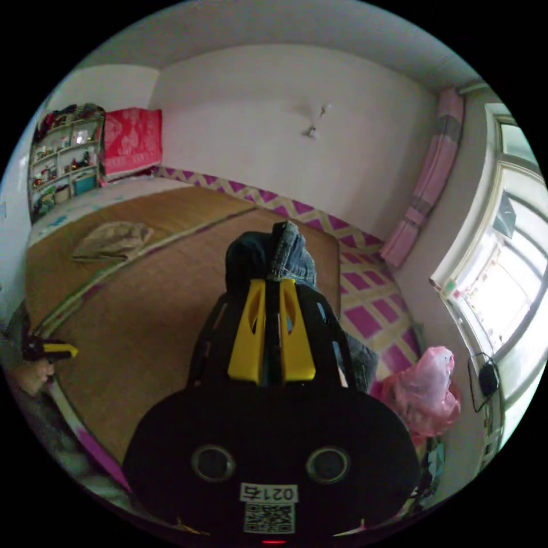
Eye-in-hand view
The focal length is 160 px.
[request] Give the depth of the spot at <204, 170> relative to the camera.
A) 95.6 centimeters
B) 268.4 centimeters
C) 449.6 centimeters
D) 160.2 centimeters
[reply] D
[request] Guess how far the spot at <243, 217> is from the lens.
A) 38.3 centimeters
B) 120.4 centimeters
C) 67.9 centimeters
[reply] B
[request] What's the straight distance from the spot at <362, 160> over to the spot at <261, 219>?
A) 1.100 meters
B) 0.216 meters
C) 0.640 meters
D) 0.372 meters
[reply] A
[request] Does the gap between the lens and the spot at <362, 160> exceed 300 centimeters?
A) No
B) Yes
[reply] A
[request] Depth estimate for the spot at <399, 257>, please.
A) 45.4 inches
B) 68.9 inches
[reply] A
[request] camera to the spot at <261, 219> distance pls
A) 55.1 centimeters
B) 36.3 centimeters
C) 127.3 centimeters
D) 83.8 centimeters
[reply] C
